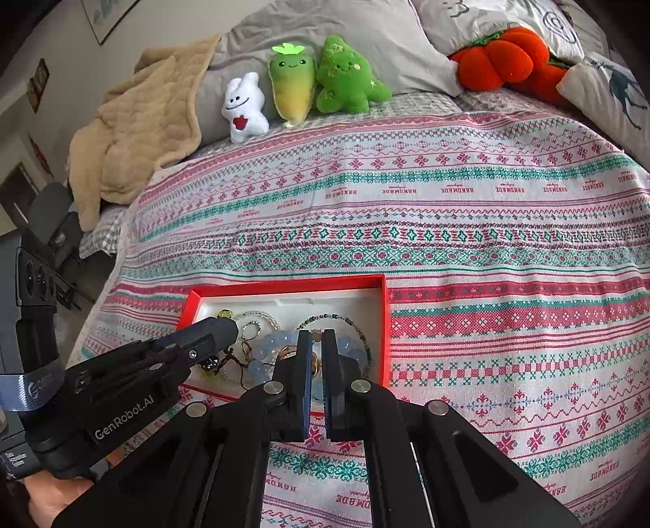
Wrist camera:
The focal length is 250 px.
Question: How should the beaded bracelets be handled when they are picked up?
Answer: They should be lifted gently one at a time, without pulling on any that are tangled together.

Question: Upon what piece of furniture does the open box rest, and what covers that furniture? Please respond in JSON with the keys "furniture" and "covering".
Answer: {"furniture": "bed", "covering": "patterned blanket"}

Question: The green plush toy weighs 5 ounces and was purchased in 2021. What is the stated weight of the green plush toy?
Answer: The stated weight of the green plush toy is 5 ounces.

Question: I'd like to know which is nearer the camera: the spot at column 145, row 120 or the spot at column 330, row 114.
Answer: the spot at column 330, row 114

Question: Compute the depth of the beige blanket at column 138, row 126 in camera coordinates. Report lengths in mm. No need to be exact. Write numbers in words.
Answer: six hundred thirty-seven millimetres

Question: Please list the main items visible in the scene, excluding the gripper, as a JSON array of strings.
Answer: ["red and white box", "bracelets", "patterned blanket", "white plush toy", "yellow plush toy with a green top", "green plush toy", "orange-red plush items", "pillows", "beige fleece blanket"]

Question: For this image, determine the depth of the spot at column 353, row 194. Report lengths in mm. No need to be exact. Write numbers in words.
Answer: two hundred ninety millimetres

